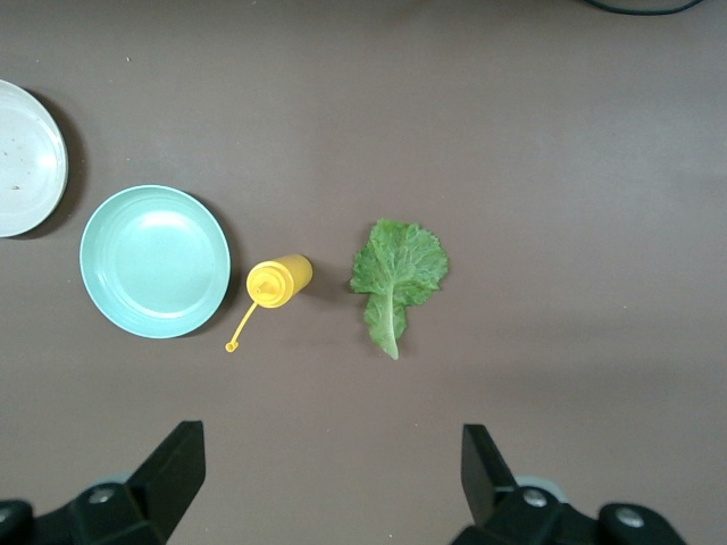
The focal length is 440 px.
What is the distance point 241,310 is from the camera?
591 mm

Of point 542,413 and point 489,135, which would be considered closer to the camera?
point 489,135

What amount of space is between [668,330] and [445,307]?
0.292m

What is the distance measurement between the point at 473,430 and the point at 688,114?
0.592m

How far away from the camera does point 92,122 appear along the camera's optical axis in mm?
569

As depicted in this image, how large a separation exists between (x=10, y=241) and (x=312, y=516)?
565 millimetres

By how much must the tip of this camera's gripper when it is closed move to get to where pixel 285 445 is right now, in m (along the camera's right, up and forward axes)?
(-0.102, -0.179, 0.447)

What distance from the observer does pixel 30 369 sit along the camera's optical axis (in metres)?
0.614

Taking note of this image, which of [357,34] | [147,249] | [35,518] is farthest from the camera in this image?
[147,249]

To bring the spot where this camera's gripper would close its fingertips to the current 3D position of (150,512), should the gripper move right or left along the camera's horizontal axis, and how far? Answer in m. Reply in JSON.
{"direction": "left", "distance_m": 0.045}

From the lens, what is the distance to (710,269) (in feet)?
1.829

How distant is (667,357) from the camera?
573mm

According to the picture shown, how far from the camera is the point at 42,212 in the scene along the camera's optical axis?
1.864 ft

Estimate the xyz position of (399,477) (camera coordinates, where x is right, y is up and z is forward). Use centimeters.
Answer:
(4.6, -28.3, 60.9)

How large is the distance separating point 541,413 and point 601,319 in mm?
149

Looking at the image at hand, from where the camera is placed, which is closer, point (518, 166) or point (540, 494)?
point (540, 494)

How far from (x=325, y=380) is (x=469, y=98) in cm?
41.2

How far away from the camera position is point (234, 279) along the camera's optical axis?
58.6 cm

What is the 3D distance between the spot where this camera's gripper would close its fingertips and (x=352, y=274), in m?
0.419

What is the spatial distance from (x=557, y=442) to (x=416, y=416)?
0.195m

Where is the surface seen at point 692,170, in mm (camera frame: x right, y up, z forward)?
(408, 129, 544)

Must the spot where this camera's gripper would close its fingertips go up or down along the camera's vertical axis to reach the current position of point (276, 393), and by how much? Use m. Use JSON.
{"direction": "down", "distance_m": 0.104}

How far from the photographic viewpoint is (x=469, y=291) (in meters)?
0.574

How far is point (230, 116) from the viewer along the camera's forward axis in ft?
1.840

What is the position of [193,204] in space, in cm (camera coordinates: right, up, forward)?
(-21.9, 8.8, 55.6)

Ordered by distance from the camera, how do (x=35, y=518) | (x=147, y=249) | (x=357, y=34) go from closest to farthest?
1. (x=35, y=518)
2. (x=357, y=34)
3. (x=147, y=249)

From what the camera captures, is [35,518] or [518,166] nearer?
[35,518]
